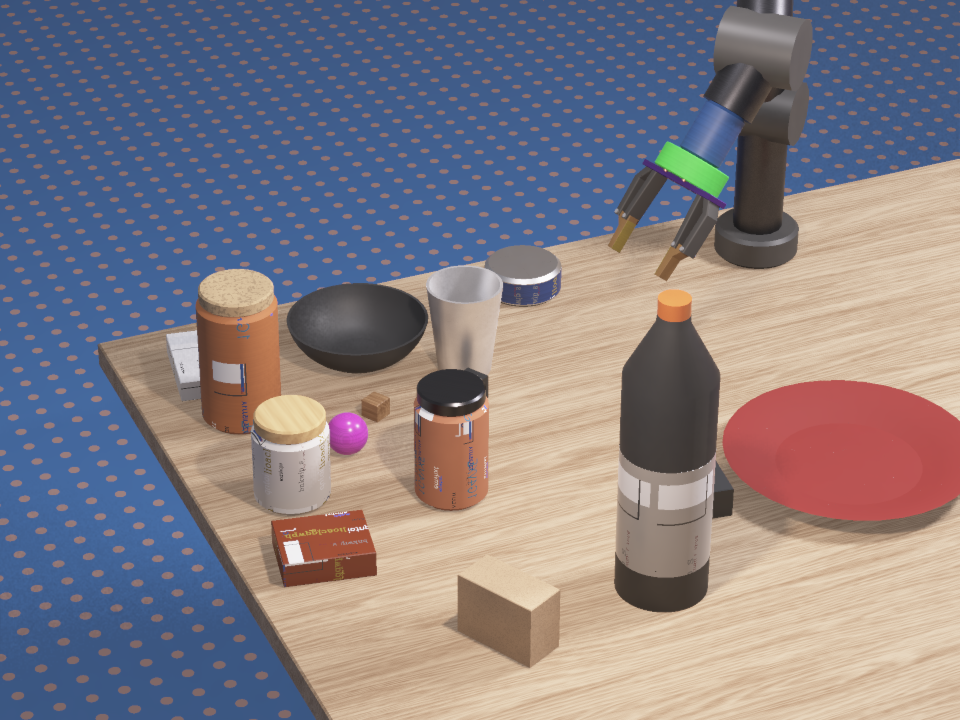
The estimated distance from the plate at (846,450) to the jar at (291,455) is 0.6 m.
The real-world distance between the cup at (464,316) and the surface at (914,500) is approximately 0.5 m.
Looking through the camera, the cup at (464,316) is about 2.8 m away.
The surface at (233,359) has a depth from the camera of 2.7 m.
Seen from the camera, the plate at (846,450) lies at a depth of 2.7 m.
Of the two, the surface at (173,524) and the surface at (563,454), the one nearest the camera is the surface at (563,454).
